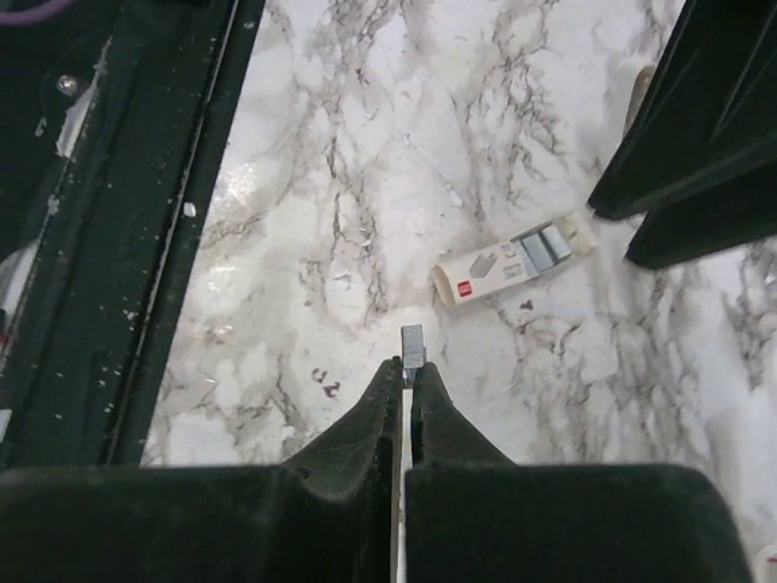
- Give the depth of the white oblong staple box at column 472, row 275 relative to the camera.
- 32.2 cm
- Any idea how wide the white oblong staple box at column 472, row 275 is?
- 2.7 cm
